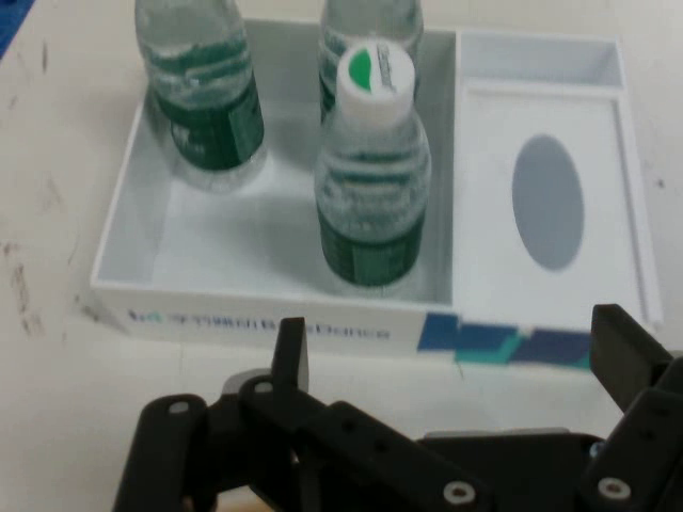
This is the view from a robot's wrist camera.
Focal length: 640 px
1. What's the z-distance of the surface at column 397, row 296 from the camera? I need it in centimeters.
I'd say 40.9cm.
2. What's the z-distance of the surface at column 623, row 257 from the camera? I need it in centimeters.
I'd say 35.1cm.
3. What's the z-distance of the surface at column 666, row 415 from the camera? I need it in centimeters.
I'd say 11.1cm.
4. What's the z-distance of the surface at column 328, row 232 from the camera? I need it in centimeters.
I'd say 34.4cm.
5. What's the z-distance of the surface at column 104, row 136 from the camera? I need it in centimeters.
I'd say 47.8cm.
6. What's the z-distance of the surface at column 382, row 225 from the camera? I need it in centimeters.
I'd say 32.1cm.
